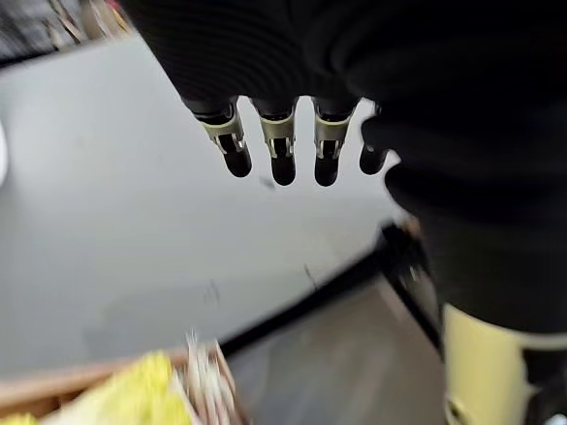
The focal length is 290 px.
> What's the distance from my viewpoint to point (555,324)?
6.8 cm
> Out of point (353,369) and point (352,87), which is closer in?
point (352,87)
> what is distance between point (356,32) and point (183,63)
4.8 cm
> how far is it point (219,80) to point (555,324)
10.7 cm
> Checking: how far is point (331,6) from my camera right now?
5.2 cm
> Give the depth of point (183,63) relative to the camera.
8.1 cm
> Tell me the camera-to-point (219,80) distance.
8.4 cm
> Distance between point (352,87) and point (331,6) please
1.6 cm
